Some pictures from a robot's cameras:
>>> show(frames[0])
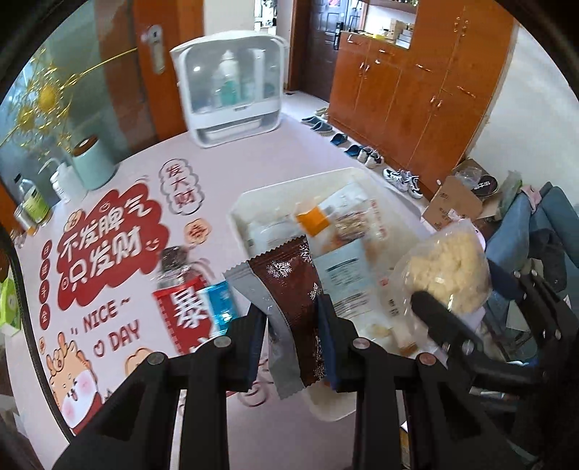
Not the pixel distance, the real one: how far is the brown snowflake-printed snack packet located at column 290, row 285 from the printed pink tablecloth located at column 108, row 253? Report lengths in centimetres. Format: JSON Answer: {"result_cm": 42.2}
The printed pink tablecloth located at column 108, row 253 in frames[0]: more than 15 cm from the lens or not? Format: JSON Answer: {"result": true}
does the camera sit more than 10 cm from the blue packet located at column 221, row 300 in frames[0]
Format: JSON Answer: {"result": true}
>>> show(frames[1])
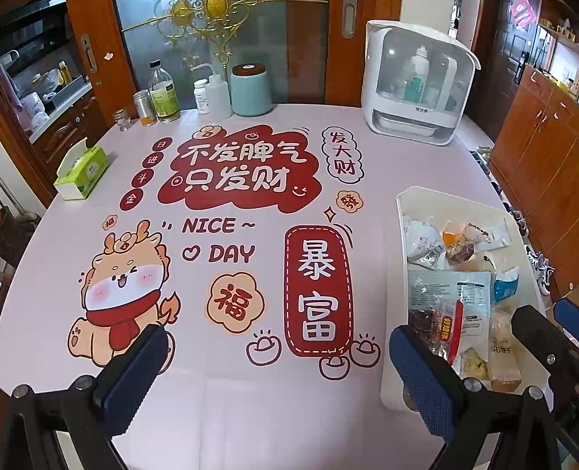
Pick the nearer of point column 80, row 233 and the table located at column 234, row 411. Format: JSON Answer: {"result": "table located at column 234, row 411"}
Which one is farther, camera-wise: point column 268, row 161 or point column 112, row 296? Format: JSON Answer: {"result": "point column 268, row 161"}
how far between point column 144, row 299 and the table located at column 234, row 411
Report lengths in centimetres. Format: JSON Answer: {"result_cm": 21.0}
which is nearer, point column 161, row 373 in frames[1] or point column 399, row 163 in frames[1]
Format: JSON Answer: {"result": "point column 161, row 373 in frames[1]"}
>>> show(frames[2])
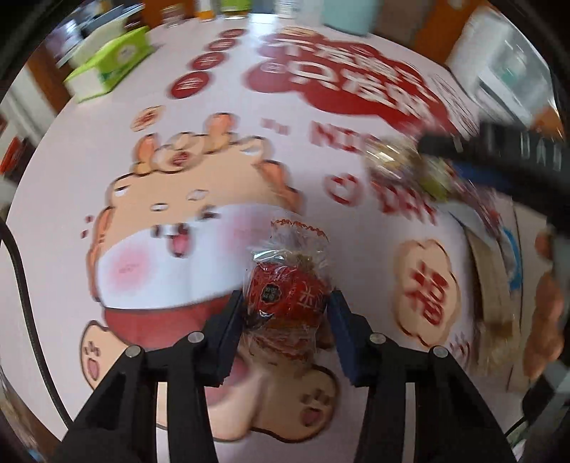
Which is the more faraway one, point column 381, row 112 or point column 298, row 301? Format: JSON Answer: {"result": "point column 381, row 112"}
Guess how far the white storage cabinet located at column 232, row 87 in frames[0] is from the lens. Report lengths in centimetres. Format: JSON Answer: {"result_cm": 43.5}
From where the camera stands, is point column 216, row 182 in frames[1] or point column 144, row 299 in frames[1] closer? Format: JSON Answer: {"result": "point column 144, row 299 in frames[1]"}
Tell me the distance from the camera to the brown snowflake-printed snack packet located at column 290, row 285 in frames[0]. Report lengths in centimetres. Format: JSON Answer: {"result_cm": 11.3}
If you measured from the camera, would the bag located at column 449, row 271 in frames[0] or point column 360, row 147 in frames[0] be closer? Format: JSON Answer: {"result": "bag located at column 449, row 271 in frames[0]"}
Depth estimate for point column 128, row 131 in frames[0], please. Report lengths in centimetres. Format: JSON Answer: {"result_cm": 49.1}
